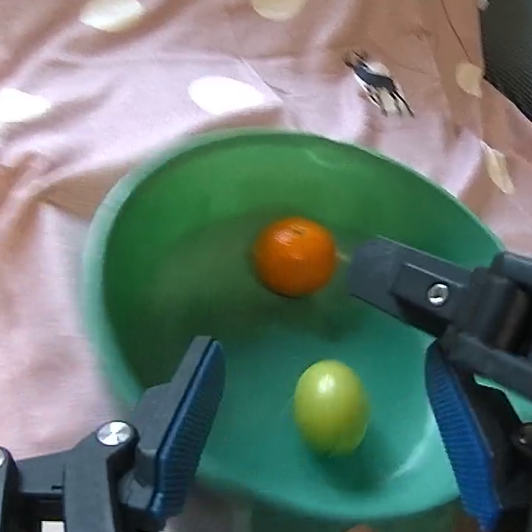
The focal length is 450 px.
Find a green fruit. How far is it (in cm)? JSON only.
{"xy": [331, 405], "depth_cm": 17.0}
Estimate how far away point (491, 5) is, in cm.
63.6
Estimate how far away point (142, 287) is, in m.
0.203
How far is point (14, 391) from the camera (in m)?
0.158
